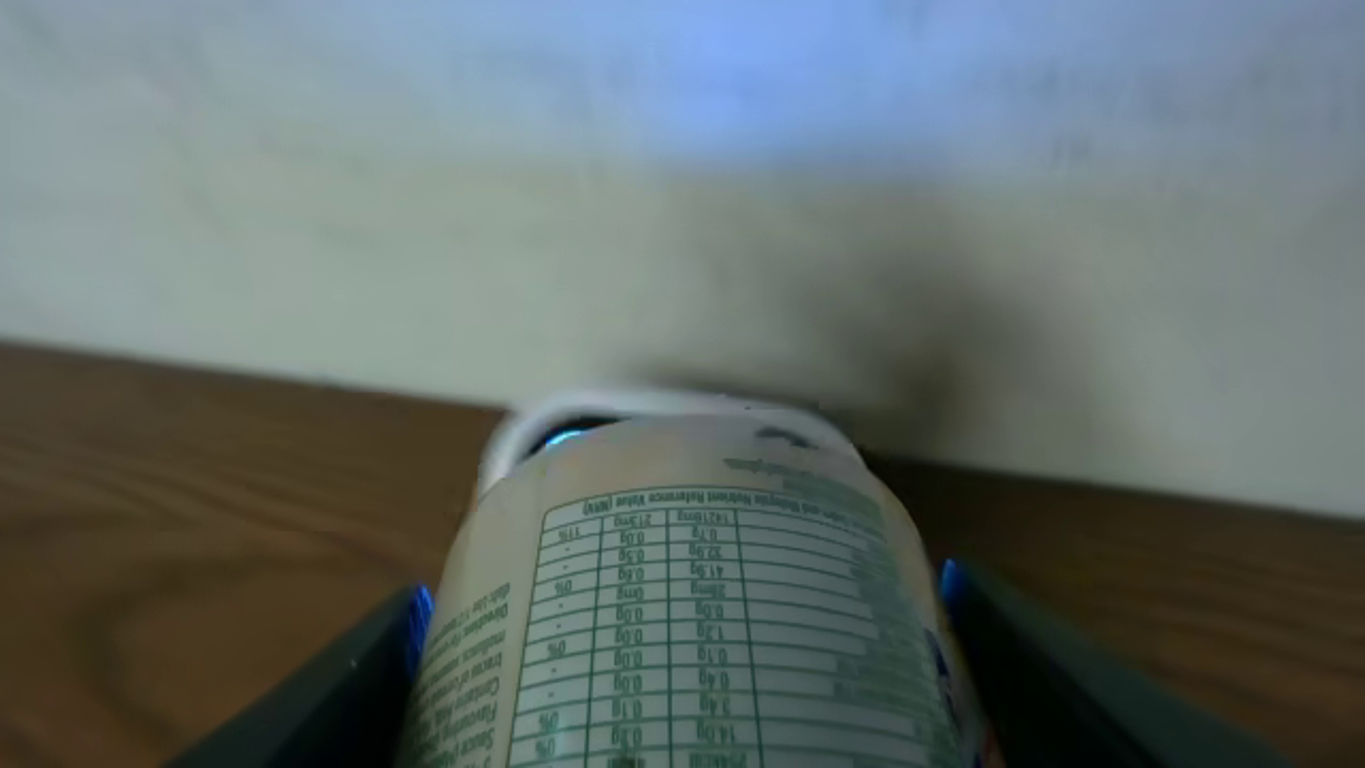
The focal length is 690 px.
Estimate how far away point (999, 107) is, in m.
0.125
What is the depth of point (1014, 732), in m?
0.075
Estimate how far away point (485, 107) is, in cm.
14.8
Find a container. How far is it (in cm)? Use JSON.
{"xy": [694, 619], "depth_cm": 6.6}
